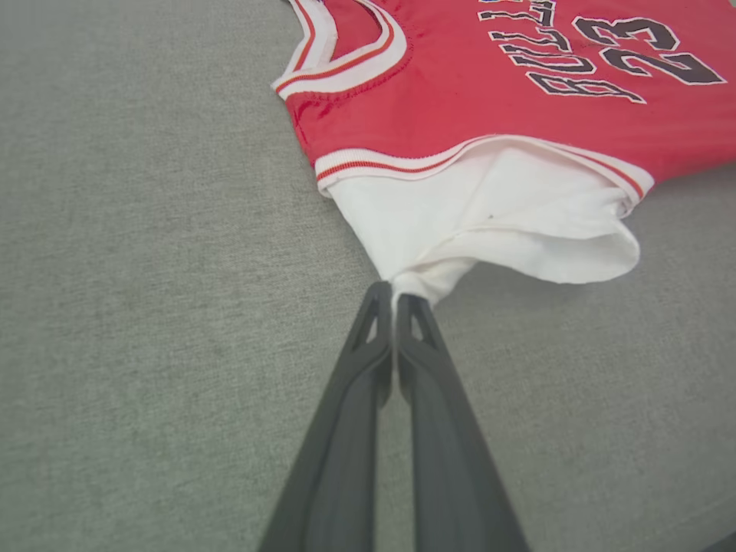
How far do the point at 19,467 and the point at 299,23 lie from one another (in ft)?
0.972

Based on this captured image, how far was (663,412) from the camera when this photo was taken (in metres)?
0.152

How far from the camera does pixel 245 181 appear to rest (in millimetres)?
198

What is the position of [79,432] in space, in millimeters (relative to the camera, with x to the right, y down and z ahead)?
(-108, 59, 152)

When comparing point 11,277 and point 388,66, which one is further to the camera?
point 388,66

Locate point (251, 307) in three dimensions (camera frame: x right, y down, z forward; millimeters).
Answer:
(-49, 14, 169)

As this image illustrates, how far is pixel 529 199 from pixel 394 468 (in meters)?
0.130

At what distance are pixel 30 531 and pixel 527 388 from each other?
0.193m

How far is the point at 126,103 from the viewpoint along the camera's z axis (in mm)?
230

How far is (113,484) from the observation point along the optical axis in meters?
0.145

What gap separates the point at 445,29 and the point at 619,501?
0.305m

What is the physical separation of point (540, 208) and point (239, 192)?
147mm

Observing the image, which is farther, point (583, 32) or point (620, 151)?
point (583, 32)

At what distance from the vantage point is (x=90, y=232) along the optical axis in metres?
0.186

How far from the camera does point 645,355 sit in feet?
0.526

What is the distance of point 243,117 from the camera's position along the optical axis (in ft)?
0.721

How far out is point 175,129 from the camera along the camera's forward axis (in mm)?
217

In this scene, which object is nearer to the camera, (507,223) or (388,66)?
(507,223)

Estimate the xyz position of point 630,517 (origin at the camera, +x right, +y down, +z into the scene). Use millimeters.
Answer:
(107, 99, 140)

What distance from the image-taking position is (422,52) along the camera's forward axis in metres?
0.247

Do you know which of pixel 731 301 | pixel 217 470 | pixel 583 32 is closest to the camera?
pixel 217 470

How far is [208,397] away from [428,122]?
174 millimetres

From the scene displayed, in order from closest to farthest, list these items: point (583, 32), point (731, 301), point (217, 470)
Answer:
point (217, 470), point (731, 301), point (583, 32)
